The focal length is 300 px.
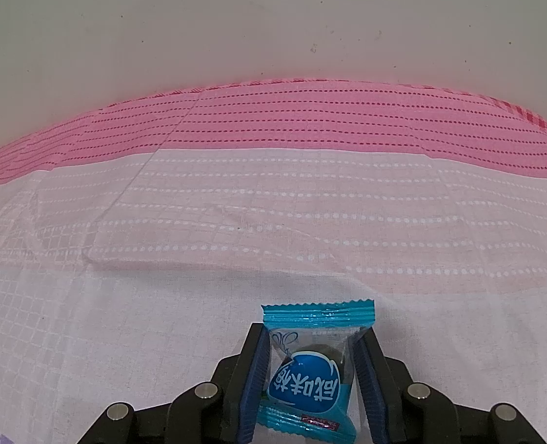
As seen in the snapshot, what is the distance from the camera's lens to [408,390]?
67 millimetres

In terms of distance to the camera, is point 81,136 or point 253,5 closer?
point 253,5

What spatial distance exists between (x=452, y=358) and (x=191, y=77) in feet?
1.28

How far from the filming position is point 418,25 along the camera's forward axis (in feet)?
0.88

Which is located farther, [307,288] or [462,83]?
[462,83]

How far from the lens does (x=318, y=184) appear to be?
0.20 metres

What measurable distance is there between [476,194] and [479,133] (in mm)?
114

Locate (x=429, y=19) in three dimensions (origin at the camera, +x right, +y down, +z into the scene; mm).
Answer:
(170, -247, 260)

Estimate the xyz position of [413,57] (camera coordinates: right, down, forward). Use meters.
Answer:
(0.160, -0.206, 0.297)

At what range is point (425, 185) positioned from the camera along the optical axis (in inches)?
7.62

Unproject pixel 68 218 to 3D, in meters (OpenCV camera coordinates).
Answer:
(-0.164, -0.008, 0.199)

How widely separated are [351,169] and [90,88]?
15.33 inches

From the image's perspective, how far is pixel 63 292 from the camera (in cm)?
14.9

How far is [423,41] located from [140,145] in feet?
1.09

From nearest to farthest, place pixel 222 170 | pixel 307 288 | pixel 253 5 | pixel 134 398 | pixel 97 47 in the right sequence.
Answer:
pixel 134 398 < pixel 307 288 < pixel 222 170 < pixel 253 5 < pixel 97 47

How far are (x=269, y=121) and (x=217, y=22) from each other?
0.16m

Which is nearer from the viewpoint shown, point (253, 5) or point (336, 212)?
point (336, 212)

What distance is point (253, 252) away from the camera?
159 mm

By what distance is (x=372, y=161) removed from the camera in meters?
0.22

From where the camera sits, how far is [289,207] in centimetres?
18.3

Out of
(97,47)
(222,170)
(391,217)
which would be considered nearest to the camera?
(391,217)

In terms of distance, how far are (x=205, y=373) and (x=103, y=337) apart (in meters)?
0.06

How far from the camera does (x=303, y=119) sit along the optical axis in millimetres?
270
